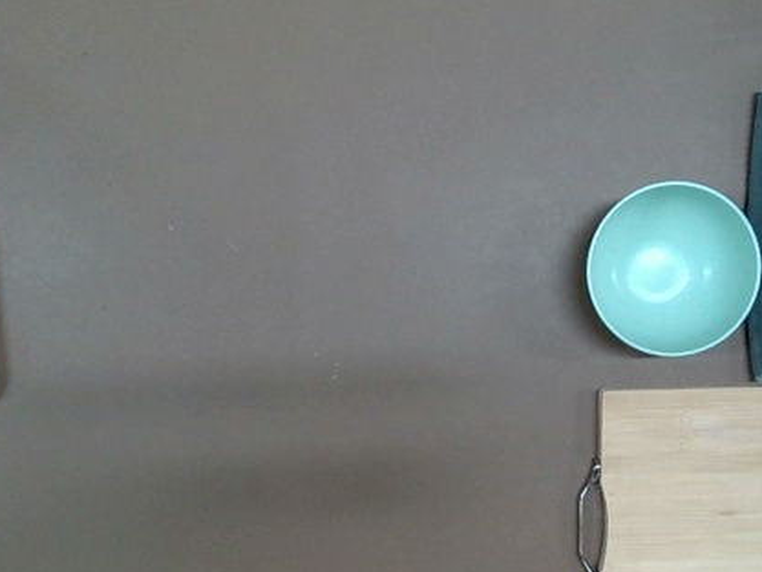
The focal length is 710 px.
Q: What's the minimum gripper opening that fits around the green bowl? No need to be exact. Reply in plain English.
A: Maybe 0.13m.
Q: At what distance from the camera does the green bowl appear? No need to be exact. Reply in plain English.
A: About 0.58m.
